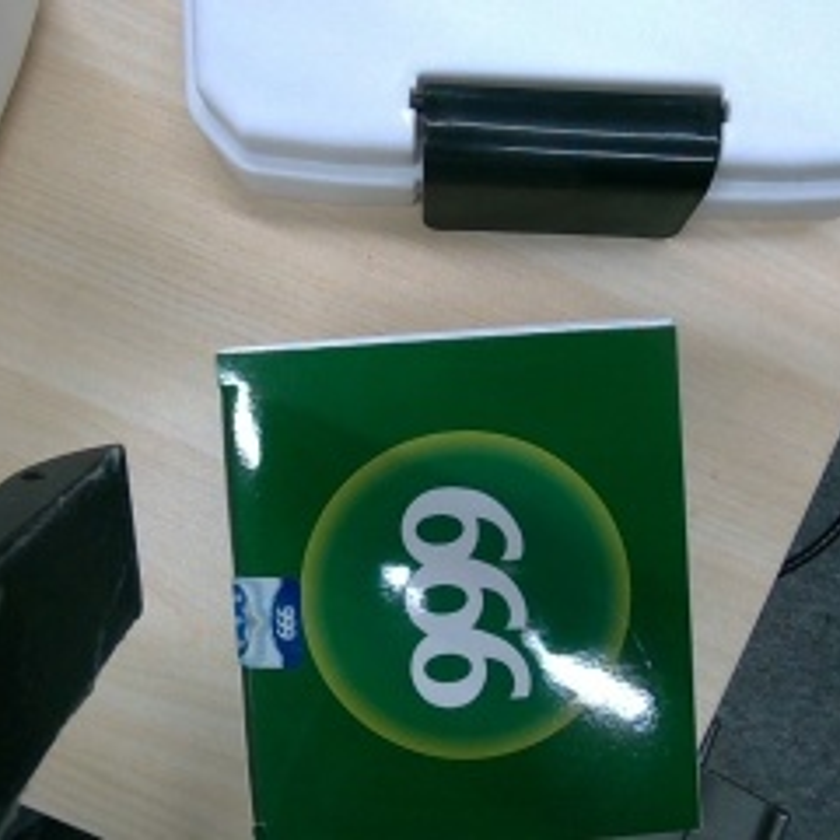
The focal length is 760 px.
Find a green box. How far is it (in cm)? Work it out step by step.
Location: (456, 470)
Edges: (237, 604), (684, 575)
Size in pixels = sqrt((684 - 237)^2 + (604 - 575)^2) = 448 px
Real size: about 7.4 cm
Depth = focal length * real size / size in pixels = 760 * 7.4 / 448 = 12.6 cm
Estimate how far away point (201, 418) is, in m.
0.199
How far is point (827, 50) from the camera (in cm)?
17.0
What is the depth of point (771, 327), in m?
0.199
